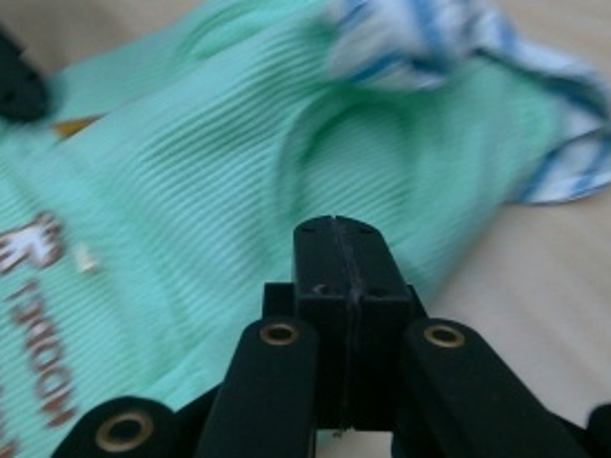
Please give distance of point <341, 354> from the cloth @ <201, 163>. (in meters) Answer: Looks like 0.073 m.
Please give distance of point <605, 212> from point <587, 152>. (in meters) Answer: Looks like 0.020 m.
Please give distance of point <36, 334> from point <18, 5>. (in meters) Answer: Looks like 0.159 m.
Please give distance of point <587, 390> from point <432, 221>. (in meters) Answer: Looks like 0.057 m.
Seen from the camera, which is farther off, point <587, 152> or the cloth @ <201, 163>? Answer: The farther one is point <587, 152>.
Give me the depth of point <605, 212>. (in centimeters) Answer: 14.4 cm from the camera.
